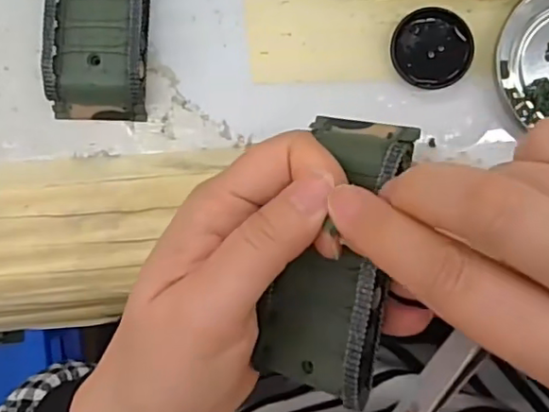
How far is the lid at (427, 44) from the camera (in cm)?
26.6
